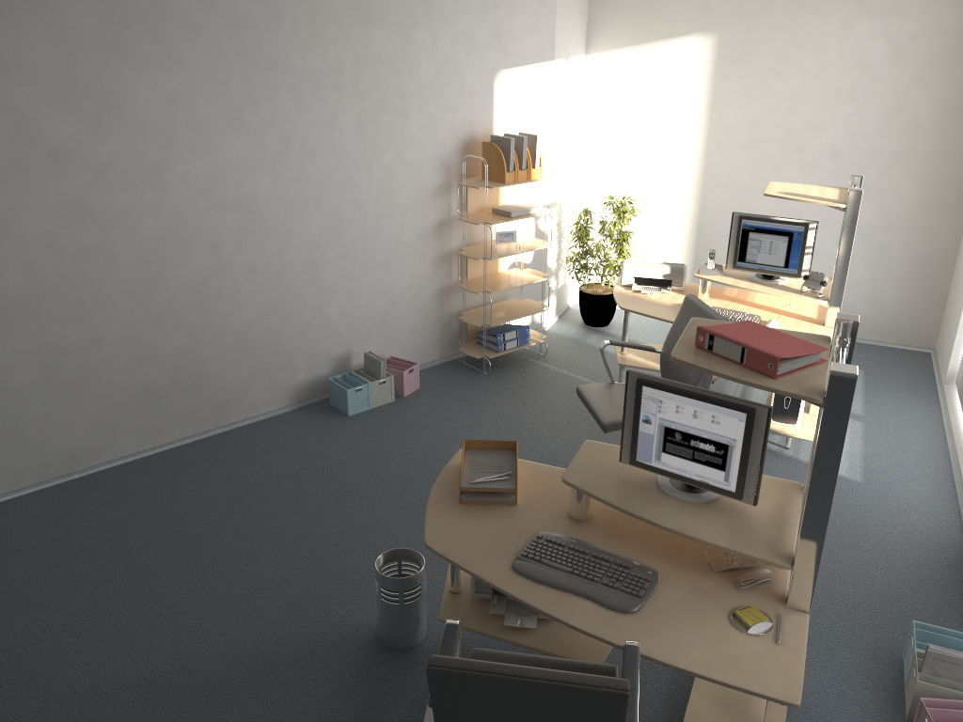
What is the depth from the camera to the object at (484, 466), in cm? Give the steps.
Edges: (460, 466), (517, 466)
Physical span across the line of sight ≈ 22.6 cm
Span in pixels = 517 - 460 = 57 px
Focal length ≈ 830 px
Depth = focal length × physical span / span in pixels = 830 × 22.6 / 57 = 329.1 cm
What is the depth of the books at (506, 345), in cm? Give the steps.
Edges: (477, 340), (529, 343)
Physical span across the line of sight ≈ 39.6 cm
Span in pixels = √((529 - 477)² + (343 - 340)²) = 52 px
Depth = focal length × physical span / span in pixels = 830 × 39.6 / 52 = 632.1 cm
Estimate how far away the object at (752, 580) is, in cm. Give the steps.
Edges: (736, 584), (771, 572)
Physical span across the line of sight ≈ 12.2 cm
Span in pixels = √((771 - 736)² + (584 - 572)²) = 37 px
Depth = focal length × physical span / span in pixels = 830 × 12.2 / 37 = 273.7 cm
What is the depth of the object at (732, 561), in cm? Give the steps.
Edges: (710, 566), (756, 561)
Physical span across the line of sight ≈ 15.9 cm
Span in pixels = √((756 - 710)² + (566 - 561)²) = 46 px
Depth = focal length × physical span / span in pixels = 830 × 15.9 / 46 = 286.9 cm
